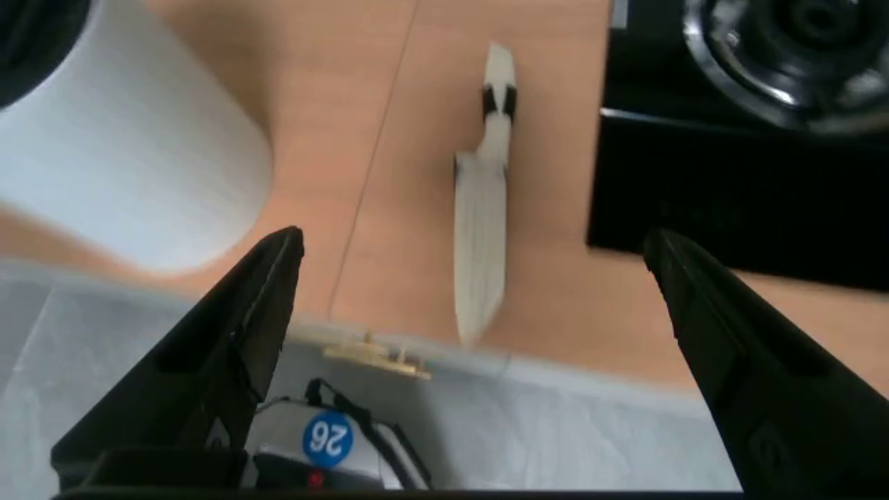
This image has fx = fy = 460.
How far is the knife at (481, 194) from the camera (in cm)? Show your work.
Real span ≈ 4.3 cm
Opposite edges: (456, 193), (506, 196)
Span in the image = √((506 − 456)² + (196 − 193)²) = 50 px
Distance from the camera = focal length × real span ÷ span in the image = 460 × 4.3 ÷ 50 = 39.6 cm
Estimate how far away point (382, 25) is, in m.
0.48
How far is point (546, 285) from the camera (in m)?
0.37
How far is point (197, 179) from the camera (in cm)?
32.5
